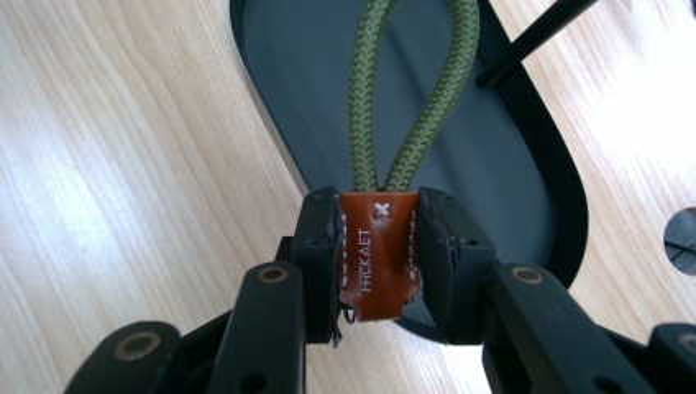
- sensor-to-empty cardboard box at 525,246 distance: Not in frame.
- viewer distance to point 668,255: 24.9 cm.
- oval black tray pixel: 263,91
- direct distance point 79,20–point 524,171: 31.9 cm.
